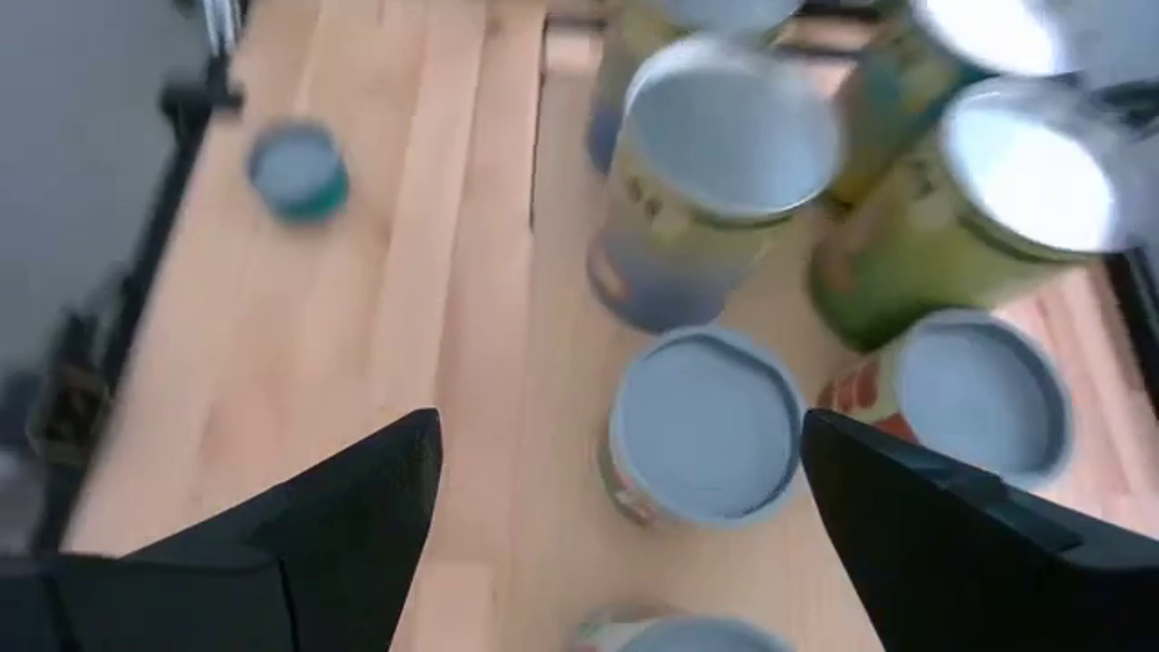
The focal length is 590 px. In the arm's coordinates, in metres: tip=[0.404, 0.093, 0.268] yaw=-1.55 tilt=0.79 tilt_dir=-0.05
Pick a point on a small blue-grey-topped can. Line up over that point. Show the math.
Small blue-grey-topped can: pixel (701, 444)
Going straight down, the gripper lands at: (579, 518)
Gap right in the picture ≈ 0.034 m
Gap up in the picture ≈ 0.017 m
Picture right, in the arm's axes = (cos(yaw), sin(yaw)) = (cos(-1.55), sin(-1.55)) = (0.021, -1.000)
Picture up, in the arm's axes = (-sin(yaw), cos(yaw)) = (1.000, 0.021)
Move = gap right · picture right + gap up · picture up = 0.034 · (0.021, -1.000) + 0.017 · (1.000, 0.021) = (0.018, -0.034) m
New position = tip + move = (0.404, 0.093) + (0.018, -0.034) = (0.422, 0.059) m
Length of the move = √(0.018² + (-0.034)²) = 0.038 m
Lined up before moving (within 0.02 m)? 0.038 ≥ 0.02, so no
